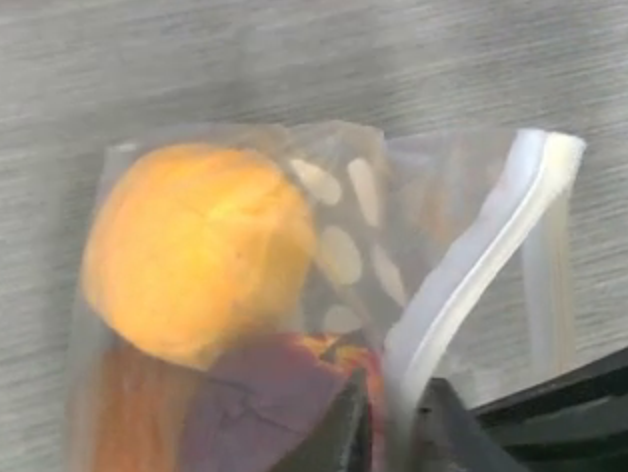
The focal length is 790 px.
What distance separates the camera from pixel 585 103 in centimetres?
28.2

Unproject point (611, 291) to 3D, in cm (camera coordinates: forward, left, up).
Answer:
(28.4, -11.2, -2.0)

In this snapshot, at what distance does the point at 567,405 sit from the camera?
14.9 cm

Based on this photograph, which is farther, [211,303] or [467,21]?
[467,21]

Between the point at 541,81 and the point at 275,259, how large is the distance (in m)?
0.13

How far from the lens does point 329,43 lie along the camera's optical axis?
0.27 m

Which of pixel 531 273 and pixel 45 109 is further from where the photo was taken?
pixel 531 273

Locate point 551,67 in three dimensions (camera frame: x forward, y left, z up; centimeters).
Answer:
(28.0, -8.6, 6.1)

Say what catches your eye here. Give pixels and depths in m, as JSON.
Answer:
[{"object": "fake food", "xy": [199, 245], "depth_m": 0.211}]

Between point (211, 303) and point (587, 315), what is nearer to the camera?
point (211, 303)

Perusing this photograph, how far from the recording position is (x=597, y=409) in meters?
0.13

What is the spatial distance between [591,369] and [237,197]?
104 millimetres

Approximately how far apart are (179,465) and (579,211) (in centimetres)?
16.7

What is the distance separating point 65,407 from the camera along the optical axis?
0.26 meters

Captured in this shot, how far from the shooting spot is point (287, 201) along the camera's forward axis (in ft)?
0.71

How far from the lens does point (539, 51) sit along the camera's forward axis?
0.28 metres

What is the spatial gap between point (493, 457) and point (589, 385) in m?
0.05

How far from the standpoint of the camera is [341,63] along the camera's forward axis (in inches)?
10.67
